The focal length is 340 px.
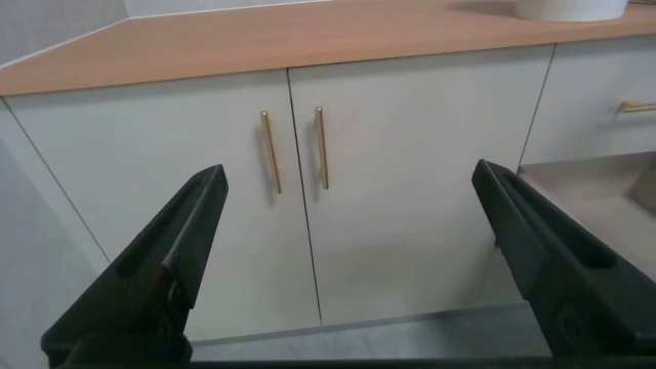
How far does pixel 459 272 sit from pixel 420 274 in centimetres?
9.9

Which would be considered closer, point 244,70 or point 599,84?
point 244,70

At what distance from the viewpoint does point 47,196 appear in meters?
0.579

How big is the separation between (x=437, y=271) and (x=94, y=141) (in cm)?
74.0

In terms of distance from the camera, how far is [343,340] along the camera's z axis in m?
0.965

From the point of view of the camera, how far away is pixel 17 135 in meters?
0.513

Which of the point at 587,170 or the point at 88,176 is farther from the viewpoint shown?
the point at 587,170

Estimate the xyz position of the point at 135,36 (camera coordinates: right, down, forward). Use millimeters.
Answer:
(-396, -319, 685)

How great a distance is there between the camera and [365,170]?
2.006ft

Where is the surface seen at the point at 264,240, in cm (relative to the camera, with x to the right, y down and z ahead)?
(-12.8, 10.3, 68.9)

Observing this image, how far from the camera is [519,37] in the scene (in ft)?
1.622

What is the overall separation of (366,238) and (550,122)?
0.406 meters

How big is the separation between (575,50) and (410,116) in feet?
0.894

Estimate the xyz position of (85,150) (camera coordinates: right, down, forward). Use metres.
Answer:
(-0.390, -0.065, 0.536)

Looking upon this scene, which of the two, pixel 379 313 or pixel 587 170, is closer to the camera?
pixel 587 170

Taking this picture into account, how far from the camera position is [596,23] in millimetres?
509

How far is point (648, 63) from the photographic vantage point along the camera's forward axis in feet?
1.796

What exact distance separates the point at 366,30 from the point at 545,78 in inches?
12.19

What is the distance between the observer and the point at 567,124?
0.598 meters

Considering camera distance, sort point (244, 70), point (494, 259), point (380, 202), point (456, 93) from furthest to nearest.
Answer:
point (494, 259), point (380, 202), point (456, 93), point (244, 70)

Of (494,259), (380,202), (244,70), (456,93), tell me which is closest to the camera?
(244,70)

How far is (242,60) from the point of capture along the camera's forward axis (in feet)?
1.556

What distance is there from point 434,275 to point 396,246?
15.1 cm
